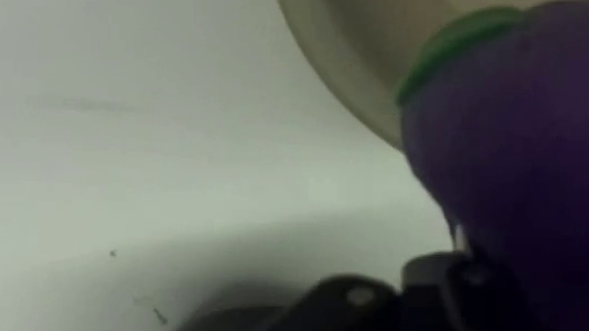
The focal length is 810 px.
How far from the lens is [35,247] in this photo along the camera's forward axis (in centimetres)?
29.6

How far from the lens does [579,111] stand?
4.87 inches

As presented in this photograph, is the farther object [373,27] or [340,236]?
[340,236]

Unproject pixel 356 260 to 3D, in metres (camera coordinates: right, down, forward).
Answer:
(0.021, 0.032, 0.274)

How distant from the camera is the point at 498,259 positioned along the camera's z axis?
13.1cm

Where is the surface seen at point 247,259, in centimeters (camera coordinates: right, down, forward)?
(-1.5, 3.2, 28.2)

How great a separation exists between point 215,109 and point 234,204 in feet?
0.108

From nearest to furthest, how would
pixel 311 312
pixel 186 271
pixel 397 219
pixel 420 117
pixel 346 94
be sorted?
pixel 311 312, pixel 420 117, pixel 346 94, pixel 397 219, pixel 186 271

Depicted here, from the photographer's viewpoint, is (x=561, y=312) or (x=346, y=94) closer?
(x=561, y=312)

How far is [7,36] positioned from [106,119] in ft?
0.133

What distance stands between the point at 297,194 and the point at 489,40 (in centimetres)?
13.8

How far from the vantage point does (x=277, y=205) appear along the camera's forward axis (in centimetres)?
27.3

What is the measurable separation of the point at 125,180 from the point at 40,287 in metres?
0.054

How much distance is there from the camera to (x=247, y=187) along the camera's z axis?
27.3cm

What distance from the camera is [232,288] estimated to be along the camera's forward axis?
0.939 feet

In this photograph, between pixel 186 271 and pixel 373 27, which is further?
pixel 186 271

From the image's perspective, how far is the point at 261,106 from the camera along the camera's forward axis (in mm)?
263

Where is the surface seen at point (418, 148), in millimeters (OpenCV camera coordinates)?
(23, -3, 146)

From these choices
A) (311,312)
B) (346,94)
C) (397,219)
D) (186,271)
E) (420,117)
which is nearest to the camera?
(311,312)

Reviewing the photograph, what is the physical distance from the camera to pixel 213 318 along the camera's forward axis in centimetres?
28.2

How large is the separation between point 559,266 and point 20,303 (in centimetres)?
22.9

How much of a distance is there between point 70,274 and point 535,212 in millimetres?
209

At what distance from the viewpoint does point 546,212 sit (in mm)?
125
